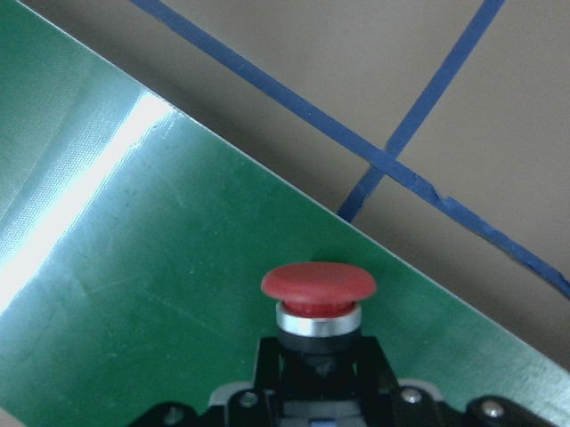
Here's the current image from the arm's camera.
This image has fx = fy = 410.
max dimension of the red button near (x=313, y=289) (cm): 4.3
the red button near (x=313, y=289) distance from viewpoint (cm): 14.8
